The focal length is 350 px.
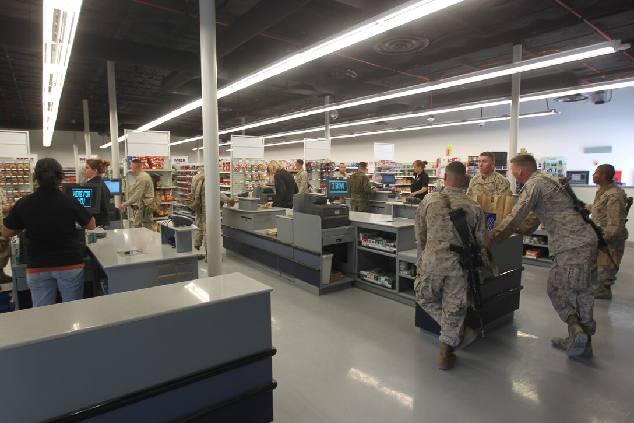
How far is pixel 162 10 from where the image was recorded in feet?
19.9

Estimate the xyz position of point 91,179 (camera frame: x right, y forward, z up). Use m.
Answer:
(-3.32, 5.23, 0.46)

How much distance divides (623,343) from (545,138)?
32.0 ft

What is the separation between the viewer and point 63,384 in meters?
1.41

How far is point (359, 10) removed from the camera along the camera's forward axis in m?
5.96

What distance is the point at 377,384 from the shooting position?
8.96ft

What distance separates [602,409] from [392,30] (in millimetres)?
6058

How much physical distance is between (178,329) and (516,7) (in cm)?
719

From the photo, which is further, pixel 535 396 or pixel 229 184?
pixel 229 184

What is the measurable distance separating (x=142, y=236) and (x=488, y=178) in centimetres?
438

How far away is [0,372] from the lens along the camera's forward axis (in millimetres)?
1281

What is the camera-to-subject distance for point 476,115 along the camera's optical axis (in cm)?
1312

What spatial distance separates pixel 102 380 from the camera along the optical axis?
1.49m

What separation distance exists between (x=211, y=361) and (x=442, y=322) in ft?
6.57

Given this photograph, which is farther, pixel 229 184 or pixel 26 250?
pixel 229 184

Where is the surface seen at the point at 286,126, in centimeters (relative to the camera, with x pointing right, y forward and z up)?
(-165, 1909, 459)

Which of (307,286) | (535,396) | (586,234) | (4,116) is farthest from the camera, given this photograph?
(4,116)

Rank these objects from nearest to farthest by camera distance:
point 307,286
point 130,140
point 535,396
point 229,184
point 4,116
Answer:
point 535,396 < point 307,286 < point 130,140 < point 229,184 < point 4,116

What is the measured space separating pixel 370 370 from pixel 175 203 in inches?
323

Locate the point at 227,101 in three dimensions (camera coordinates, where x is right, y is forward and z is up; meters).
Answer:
(-3.46, 13.69, 4.23)

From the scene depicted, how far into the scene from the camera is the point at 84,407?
145 cm

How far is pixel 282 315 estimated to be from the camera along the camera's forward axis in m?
4.05

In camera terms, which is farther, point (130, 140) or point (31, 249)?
point (130, 140)
